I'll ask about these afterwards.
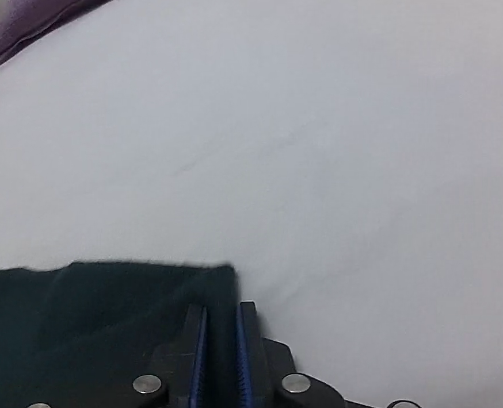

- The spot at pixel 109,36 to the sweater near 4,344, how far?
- Approx. 360 mm
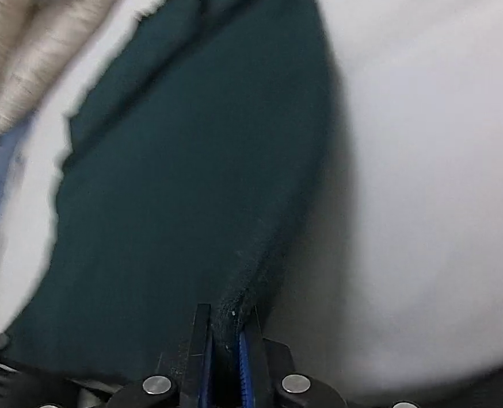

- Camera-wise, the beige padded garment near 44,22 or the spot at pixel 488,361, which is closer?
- The spot at pixel 488,361
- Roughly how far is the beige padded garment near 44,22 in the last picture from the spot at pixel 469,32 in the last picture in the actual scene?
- Approx. 1115 mm
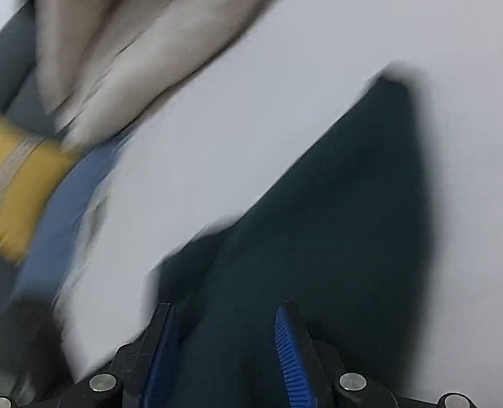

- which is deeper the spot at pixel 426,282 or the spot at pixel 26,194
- The spot at pixel 26,194
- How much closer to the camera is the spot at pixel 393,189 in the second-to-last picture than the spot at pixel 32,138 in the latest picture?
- 924 mm
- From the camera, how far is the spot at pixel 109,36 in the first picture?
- Approx. 364 mm
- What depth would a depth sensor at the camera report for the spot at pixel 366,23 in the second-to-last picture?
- Approx. 199 mm
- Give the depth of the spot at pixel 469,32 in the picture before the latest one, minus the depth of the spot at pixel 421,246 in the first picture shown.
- 25 mm
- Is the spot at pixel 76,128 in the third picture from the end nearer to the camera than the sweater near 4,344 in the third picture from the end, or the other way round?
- The sweater near 4,344 in the third picture from the end
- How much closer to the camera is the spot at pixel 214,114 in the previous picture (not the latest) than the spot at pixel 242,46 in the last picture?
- 159 mm
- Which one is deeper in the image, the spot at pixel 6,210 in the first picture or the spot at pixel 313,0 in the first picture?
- The spot at pixel 313,0 in the first picture
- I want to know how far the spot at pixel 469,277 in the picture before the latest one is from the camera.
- Approx. 126 mm
